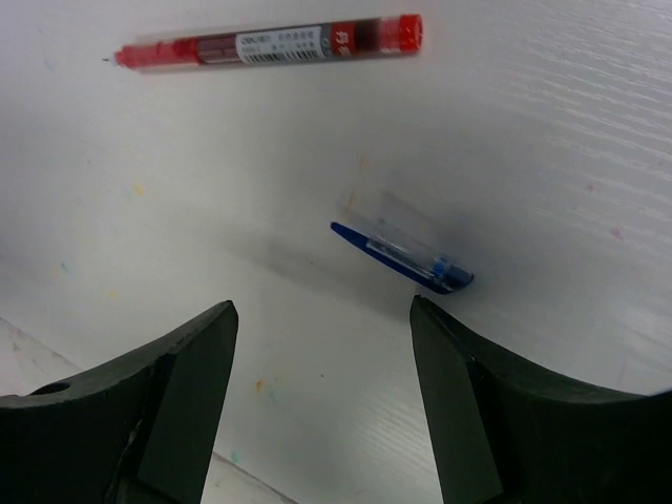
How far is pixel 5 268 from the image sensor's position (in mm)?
254

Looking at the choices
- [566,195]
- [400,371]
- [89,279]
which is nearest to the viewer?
[566,195]

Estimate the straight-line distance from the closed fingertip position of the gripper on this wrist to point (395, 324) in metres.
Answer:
0.028

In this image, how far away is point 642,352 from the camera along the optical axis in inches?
4.90

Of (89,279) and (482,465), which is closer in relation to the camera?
(482,465)

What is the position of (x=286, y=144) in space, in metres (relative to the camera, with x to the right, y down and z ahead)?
(-0.018, -0.039, 0.147)

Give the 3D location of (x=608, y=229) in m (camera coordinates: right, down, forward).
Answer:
(0.076, -0.007, 0.116)

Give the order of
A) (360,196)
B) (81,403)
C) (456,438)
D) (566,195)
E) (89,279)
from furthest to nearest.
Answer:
(89,279), (360,196), (566,195), (456,438), (81,403)

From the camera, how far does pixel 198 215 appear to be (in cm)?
17.5

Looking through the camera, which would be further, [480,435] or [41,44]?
[41,44]

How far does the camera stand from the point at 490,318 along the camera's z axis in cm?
14.0

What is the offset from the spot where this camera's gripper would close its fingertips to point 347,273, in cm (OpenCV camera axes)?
(0.8, -1.2, 0.7)

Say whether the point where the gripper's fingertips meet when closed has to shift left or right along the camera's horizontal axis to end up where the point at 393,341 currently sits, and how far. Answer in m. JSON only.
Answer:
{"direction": "right", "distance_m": 0.026}

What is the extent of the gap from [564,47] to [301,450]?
19.6cm

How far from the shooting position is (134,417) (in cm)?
7.5

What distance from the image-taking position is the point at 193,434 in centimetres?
10.5

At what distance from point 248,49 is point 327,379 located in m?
0.132

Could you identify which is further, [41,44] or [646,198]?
[41,44]

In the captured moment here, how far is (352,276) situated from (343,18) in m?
0.086

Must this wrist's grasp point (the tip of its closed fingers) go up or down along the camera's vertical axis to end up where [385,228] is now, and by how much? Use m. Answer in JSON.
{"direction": "up", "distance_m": 0.028}

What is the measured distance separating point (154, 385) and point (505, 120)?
11.1 centimetres

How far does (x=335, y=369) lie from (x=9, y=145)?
0.199m

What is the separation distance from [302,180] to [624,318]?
0.112 meters

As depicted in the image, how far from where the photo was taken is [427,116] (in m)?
0.125

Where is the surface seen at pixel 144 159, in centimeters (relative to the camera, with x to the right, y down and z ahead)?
(-8.3, -4.1, 17.6)

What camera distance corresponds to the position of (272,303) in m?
0.177

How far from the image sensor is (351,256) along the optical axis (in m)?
0.153
